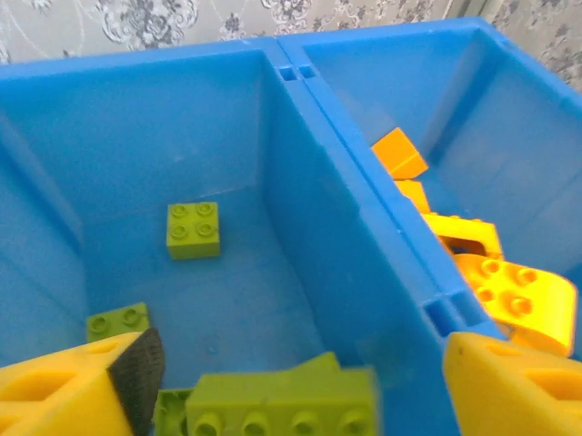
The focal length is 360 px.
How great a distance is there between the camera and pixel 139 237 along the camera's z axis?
9.39 inches

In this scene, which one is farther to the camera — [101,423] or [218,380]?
[218,380]

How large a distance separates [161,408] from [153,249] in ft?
0.339

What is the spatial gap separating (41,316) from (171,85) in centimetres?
12.6

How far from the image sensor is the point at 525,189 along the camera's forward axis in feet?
0.770

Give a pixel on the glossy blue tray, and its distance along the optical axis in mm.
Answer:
[309,173], 172 mm

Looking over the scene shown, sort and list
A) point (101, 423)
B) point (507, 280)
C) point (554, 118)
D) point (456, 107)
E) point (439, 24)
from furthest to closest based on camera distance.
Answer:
point (456, 107) → point (439, 24) → point (554, 118) → point (507, 280) → point (101, 423)

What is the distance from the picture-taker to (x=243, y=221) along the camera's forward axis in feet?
0.838

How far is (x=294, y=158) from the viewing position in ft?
0.613

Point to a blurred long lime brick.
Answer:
[282,400]

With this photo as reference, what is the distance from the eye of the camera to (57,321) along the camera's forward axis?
16.8 centimetres

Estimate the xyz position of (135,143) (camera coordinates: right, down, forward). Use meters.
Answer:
(-0.092, -0.043, 0.205)

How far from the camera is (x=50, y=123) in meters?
0.176

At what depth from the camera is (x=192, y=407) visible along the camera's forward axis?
0.120 metres

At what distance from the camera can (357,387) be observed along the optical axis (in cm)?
12.4

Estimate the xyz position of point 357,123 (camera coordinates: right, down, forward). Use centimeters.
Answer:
(4.6, -7.1, 26.6)

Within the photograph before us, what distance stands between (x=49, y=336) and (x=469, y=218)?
282 millimetres

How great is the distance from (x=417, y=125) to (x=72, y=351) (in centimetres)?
28.5

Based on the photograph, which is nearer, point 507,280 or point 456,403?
point 456,403
